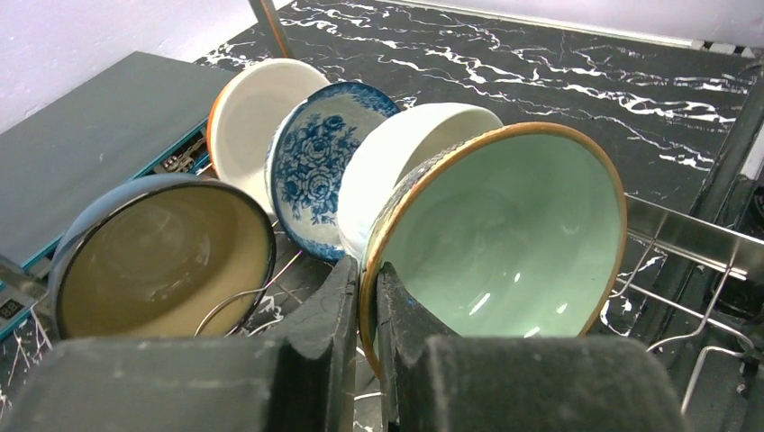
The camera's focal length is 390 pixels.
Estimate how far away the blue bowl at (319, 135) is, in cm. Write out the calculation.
Actual span ≈ 11.4 cm
Opposite edges: (291, 239), (352, 82)
Span in the image = sqrt((352 - 291)^2 + (239 - 82)^2) = 168 px
Depth = focal length * actual span / span in the image = 390 * 11.4 / 168 = 26.5 cm
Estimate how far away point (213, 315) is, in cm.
27.9
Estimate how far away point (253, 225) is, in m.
0.263
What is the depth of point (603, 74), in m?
0.424
